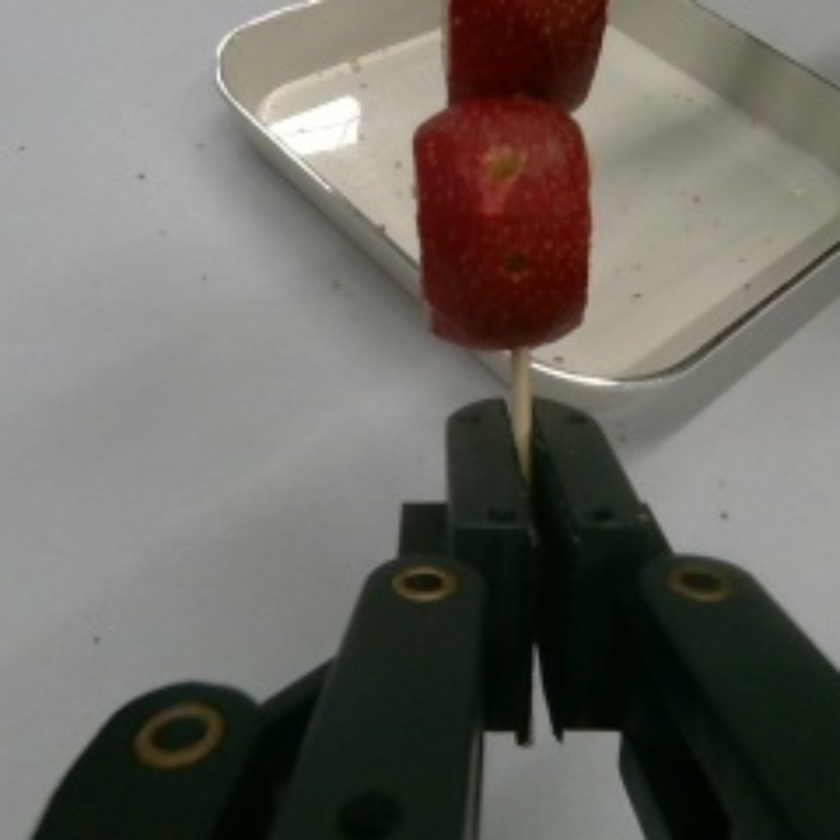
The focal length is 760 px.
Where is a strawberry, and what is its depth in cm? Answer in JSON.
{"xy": [523, 43], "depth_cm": 8.0}
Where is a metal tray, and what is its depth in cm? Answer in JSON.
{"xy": [750, 166], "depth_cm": 22.1}
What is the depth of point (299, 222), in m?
0.19
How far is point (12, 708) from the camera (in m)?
0.12
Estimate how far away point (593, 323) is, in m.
0.18
